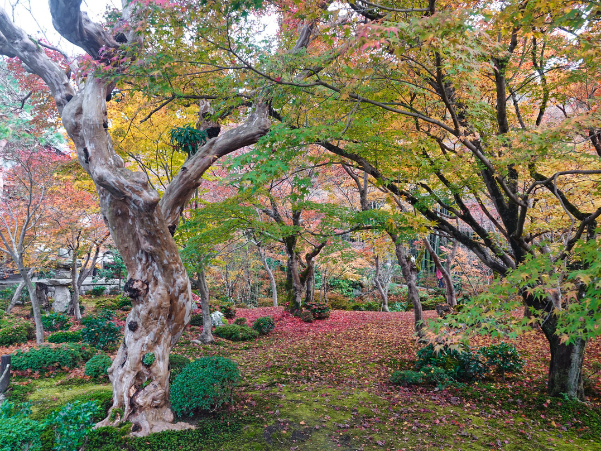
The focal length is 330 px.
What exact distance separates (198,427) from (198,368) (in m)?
0.79

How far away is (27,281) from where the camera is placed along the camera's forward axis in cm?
850

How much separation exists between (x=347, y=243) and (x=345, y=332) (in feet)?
11.3

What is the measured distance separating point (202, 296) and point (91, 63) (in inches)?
267

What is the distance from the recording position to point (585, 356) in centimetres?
803

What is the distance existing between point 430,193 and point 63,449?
700cm

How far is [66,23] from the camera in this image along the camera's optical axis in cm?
428

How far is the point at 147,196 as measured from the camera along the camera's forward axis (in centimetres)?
429

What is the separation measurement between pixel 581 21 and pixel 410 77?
270 cm

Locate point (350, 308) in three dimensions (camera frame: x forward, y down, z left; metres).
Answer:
(19.59, 4.97, -2.99)

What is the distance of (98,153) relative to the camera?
452cm

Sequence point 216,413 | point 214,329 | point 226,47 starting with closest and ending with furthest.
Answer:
point 226,47 → point 216,413 → point 214,329

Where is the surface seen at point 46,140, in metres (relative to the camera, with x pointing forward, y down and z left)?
(9.87, -2.53, 7.63)

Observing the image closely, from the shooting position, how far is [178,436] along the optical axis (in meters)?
4.41

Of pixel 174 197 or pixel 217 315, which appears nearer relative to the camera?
pixel 174 197

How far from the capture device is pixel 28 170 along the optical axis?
863 cm

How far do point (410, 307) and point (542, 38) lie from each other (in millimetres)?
15969

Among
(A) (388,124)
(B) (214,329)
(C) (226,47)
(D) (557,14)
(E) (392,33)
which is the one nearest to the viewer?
(E) (392,33)

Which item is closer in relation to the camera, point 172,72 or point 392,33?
point 392,33

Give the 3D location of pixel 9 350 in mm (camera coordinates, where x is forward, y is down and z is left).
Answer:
(8662, 3281, 7647)

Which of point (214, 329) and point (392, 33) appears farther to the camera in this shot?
point (214, 329)

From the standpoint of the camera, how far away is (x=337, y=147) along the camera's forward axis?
5.94m

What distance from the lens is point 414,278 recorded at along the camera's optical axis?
366 inches
